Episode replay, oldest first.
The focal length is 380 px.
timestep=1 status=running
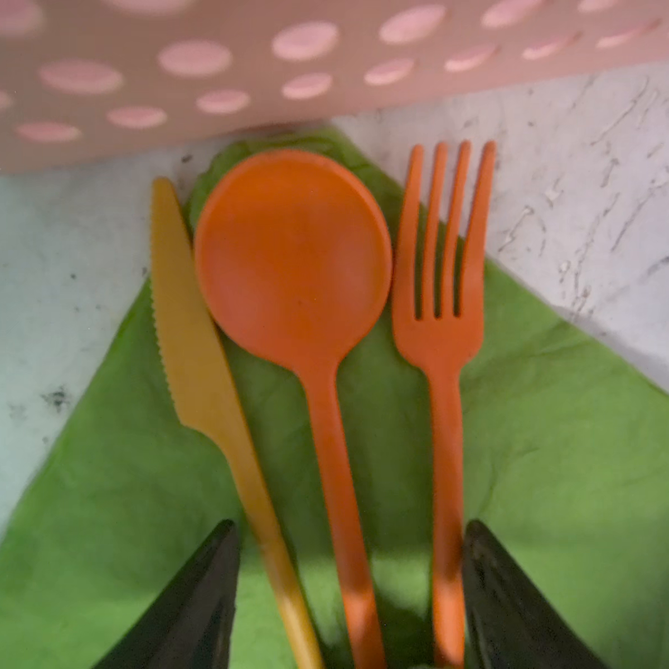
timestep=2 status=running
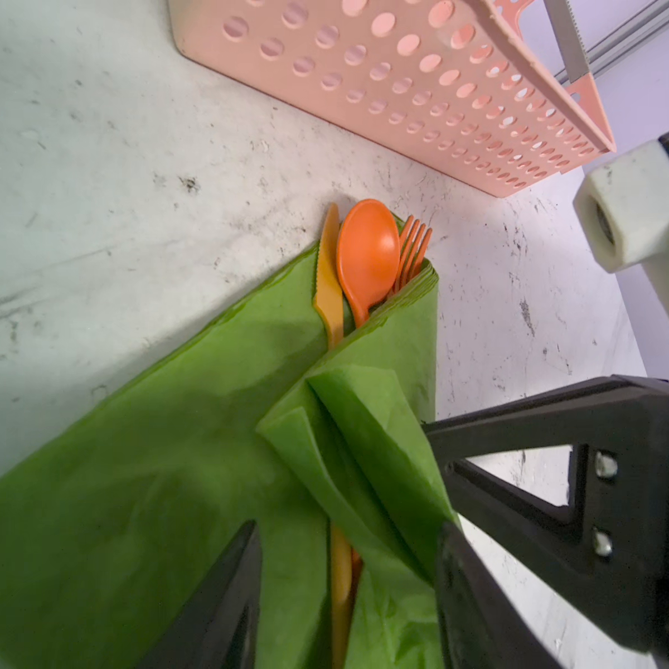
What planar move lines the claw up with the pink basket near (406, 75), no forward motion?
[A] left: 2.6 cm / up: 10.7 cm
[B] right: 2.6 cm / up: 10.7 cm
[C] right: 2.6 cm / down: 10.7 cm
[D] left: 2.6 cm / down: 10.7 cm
[B]
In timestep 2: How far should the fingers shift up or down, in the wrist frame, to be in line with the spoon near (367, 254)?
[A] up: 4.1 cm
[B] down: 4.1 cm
[A]
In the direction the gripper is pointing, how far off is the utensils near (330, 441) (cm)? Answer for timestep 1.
0.8 cm
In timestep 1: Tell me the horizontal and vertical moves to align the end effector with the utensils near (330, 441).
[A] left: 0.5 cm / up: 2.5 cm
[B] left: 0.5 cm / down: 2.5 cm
[A]
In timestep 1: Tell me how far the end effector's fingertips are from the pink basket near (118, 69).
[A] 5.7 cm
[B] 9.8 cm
[B]
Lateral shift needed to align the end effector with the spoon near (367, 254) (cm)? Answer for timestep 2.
Right: 0.8 cm
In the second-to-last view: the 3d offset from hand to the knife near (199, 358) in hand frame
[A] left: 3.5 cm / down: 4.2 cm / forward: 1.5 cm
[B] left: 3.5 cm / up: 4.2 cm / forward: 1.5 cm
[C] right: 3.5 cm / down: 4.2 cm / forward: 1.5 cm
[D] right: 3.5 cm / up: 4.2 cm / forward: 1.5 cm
[B]
